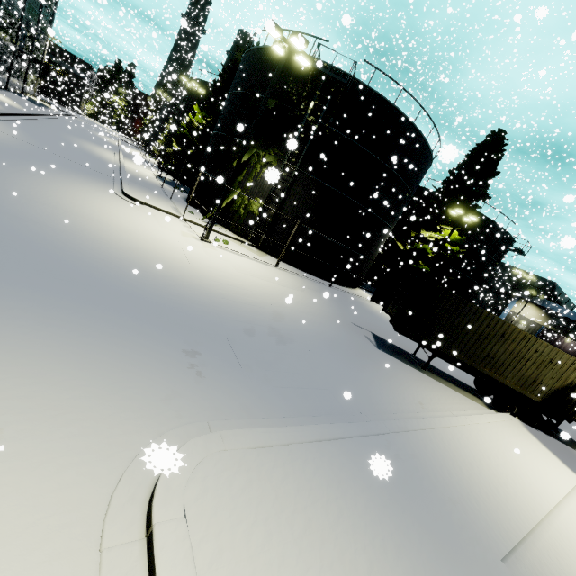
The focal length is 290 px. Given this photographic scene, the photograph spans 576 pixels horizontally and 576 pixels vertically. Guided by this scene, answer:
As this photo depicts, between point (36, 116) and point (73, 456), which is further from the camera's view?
point (36, 116)

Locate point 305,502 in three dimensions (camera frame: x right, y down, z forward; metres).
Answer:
(0.24, 2.98, 4.00)

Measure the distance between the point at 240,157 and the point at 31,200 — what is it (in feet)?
28.0

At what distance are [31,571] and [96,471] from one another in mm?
943

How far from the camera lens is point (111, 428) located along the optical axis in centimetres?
389

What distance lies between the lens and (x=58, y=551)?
8.66 ft

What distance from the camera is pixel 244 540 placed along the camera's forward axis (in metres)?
3.20

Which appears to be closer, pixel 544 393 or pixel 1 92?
pixel 544 393

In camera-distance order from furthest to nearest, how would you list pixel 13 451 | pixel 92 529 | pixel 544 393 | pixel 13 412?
1. pixel 544 393
2. pixel 13 412
3. pixel 13 451
4. pixel 92 529

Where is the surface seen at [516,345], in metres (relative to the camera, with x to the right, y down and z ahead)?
(9.75, 2.44, 12.30)

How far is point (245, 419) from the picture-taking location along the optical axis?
5133mm

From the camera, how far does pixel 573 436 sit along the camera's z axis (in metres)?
14.7

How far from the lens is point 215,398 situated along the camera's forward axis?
5367 millimetres

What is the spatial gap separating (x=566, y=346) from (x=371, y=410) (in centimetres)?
5814

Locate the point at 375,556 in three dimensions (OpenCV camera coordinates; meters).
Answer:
(1.15, 3.52, 3.78)

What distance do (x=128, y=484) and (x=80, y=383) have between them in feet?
5.85

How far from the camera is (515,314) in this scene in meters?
51.1

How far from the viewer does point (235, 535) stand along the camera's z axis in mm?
3199

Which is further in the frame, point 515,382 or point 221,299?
point 515,382

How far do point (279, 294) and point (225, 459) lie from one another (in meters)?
9.67

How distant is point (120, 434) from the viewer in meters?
3.88

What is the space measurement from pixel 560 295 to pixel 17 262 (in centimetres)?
8766

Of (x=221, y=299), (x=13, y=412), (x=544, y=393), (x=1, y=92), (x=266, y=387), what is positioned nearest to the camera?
(x=13, y=412)
